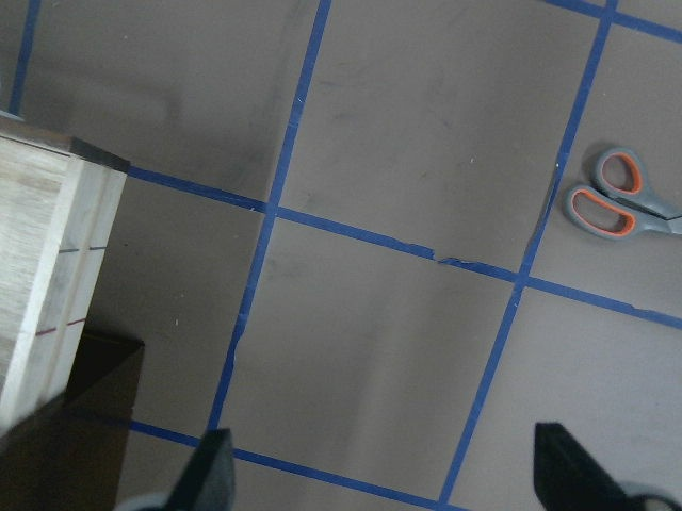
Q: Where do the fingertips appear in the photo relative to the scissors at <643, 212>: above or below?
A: below
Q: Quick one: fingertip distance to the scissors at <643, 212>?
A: about 39.0 cm
